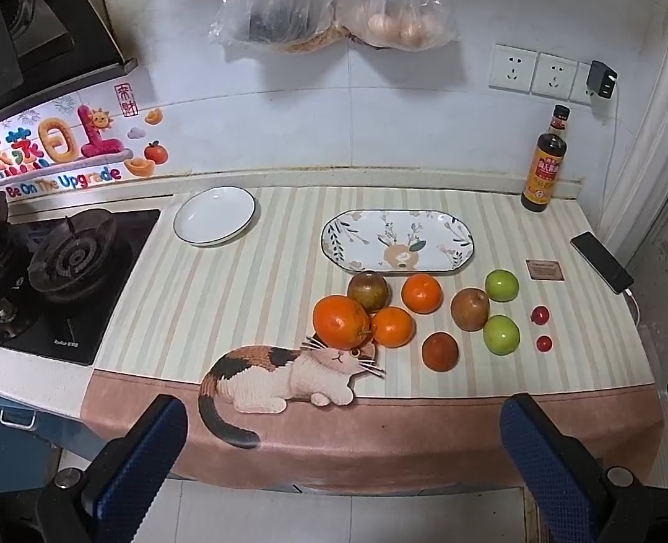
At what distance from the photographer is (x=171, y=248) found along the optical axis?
730 millimetres

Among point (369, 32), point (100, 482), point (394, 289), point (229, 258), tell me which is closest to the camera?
point (100, 482)

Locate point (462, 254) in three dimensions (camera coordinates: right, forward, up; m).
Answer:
(0.231, 0.659, 0.031)

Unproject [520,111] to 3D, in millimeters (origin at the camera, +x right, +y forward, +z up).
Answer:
(370, 648, 325)

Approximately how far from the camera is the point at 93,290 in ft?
2.177

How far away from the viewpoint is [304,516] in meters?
1.025

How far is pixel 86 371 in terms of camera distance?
55.0 cm

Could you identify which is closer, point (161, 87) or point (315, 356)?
point (315, 356)

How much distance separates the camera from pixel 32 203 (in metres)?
0.870

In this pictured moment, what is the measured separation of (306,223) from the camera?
29.65 inches

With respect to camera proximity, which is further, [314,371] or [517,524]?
[517,524]

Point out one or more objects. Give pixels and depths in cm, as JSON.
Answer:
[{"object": "small card", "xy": [545, 270], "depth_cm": 64.4}, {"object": "striped counter cloth", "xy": [229, 298], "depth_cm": 64.1}, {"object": "gas stove", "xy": [49, 279], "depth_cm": 66.4}, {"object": "oval patterned plate", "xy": [397, 249], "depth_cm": 68.4}, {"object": "phone", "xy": [602, 262], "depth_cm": 64.0}, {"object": "sauce bottle", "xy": [545, 161], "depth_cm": 66.0}]

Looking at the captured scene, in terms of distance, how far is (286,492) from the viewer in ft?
3.520

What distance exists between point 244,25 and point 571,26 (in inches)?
22.29

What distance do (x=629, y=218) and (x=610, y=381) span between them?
1.257 ft

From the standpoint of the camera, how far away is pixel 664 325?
21.98 inches

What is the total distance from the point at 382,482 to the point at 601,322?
47.7 cm

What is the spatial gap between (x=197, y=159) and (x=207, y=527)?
43.84 inches
